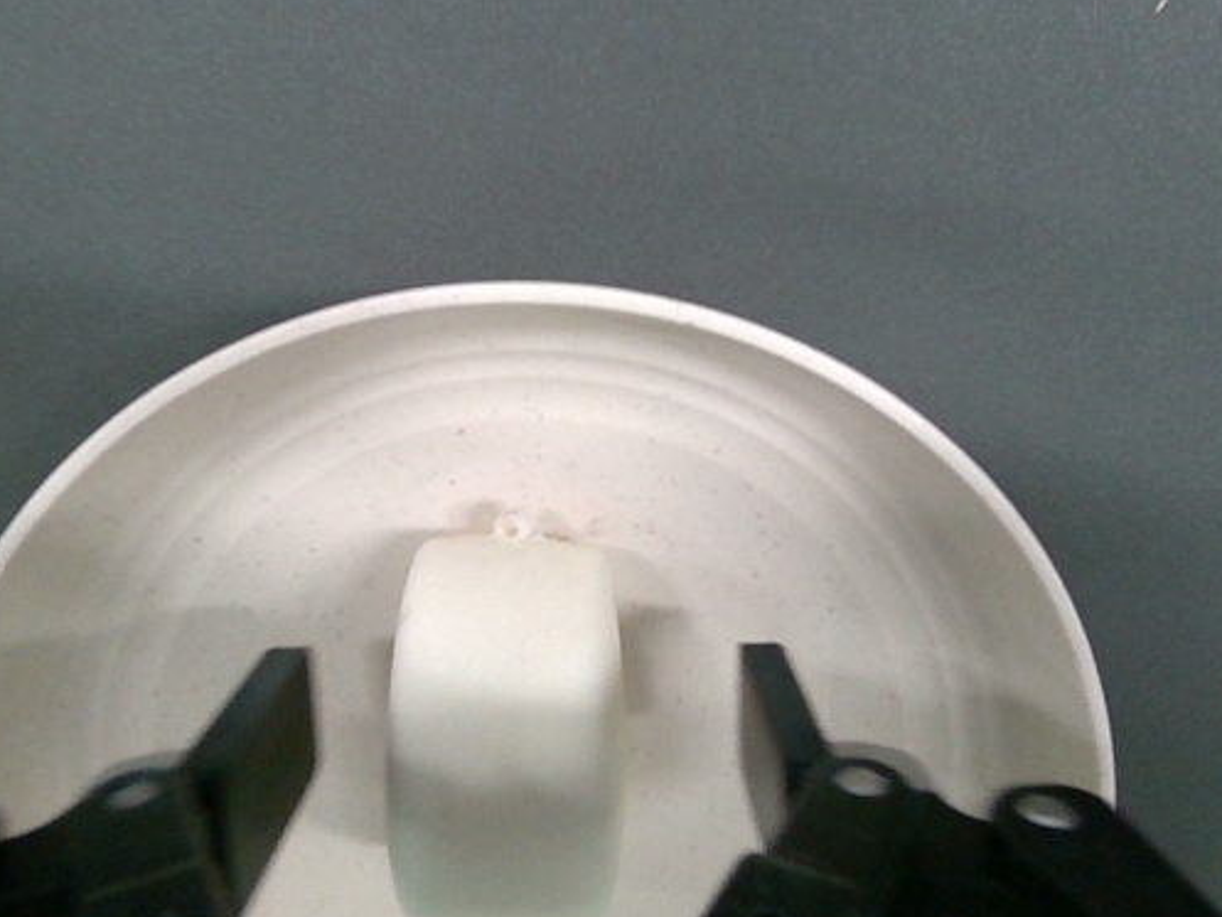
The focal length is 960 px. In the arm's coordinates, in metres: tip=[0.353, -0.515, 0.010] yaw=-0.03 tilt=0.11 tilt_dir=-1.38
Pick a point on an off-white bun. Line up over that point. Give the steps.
Off-white bun: at (505, 751)
Spot straight below the gripper: (528, 724)
Gap right in the picture ≈ -0.003 m
Gap up in the picture ≈ 0.008 m, after correcting for the viewing angle (in raw pixels, the point is below the landing spot)
Picture right, in the arm's axes = (cos(yaw), sin(yaw)) = (cos(-0.03), sin(-0.03)) = (1.000, -0.030)
Picture up, in the arm's axes = (-sin(yaw), cos(yaw)) = (0.030, 1.000)
Move = gap right · picture right + gap up · picture up = -0.003 · (1.000, -0.030) + 0.008 · (0.030, 1.000) = (-0.003, 0.008) m
Goal = tip + move = (0.353, -0.515) + (-0.003, 0.008) = (0.350, -0.507) m
Length of the move = √((-0.003)² + 0.008²) = 0.009 m
Lined up to begin with (within 0.02 m)? 0.009 < 0.02, so yes
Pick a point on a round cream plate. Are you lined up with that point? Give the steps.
Round cream plate: at (532, 325)
Spot straight below the gripper: (528, 724)
Gap right in the picture ≈ 0.002 m
Gap up in the picture ≈ 0.069 m
Picture right, in the arm's axes = (cos(yaw), sin(yaw)) = (cos(-0.03), sin(-0.03)) = (1.000, -0.030)
Picture up, in the arm's axes = (-sin(yaw), cos(yaw)) = (0.030, 1.000)
Move = gap right · picture right + gap up · picture up = 0.002 · (1.000, -0.030) + 0.069 · (0.030, 1.000) = (0.004, 0.069) m
Goal = tip + move = (0.353, -0.515) + (0.004, 0.069) = (0.357, -0.446) m
Length of the move = √(0.004² + 0.069²) = 0.069 m
Lined up (within 0.02 m)? 0.069 ≥ 0.02, so no
